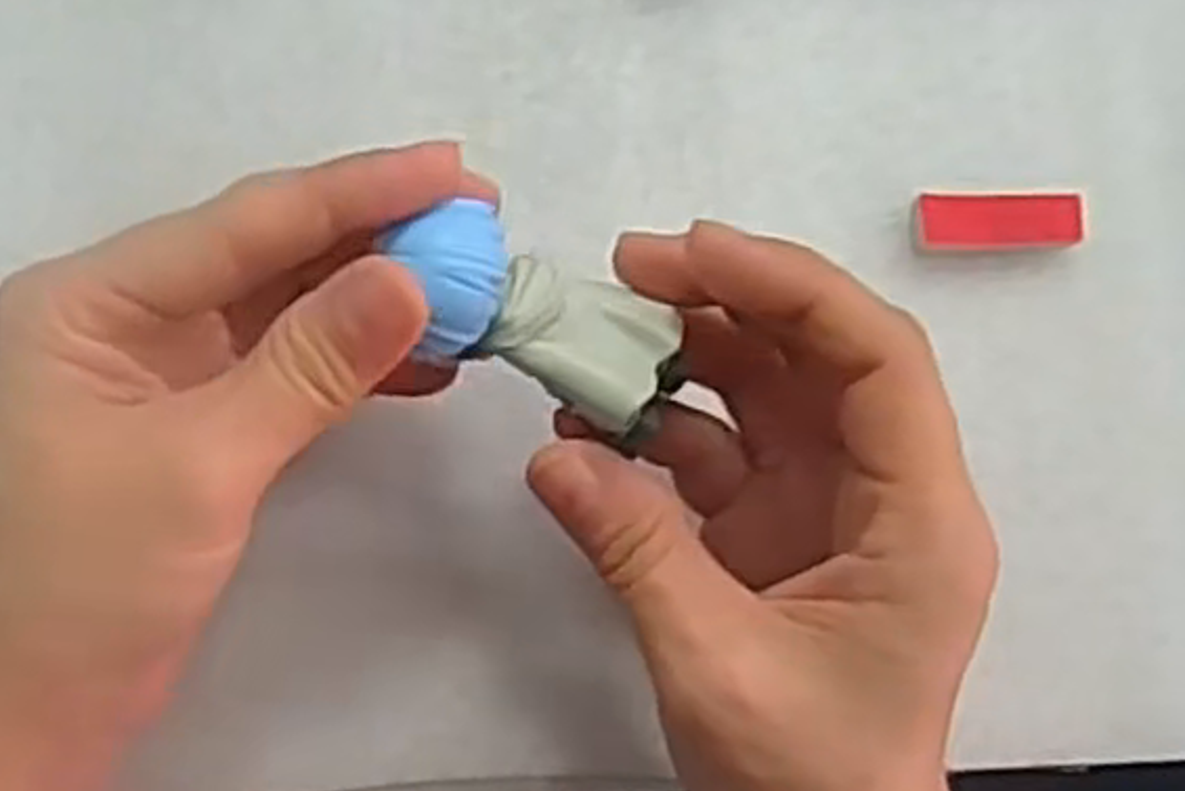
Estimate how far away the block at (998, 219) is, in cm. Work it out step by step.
Opposite edges: (912, 223), (1086, 223)
True size ~ 3.9 cm
Size in the image = 1086 - 912 = 174 px
Focal length ~ 1490 px
Depth = focal length * true size / size in the image = 1490 * 3.9 / 174 = 33.4 cm
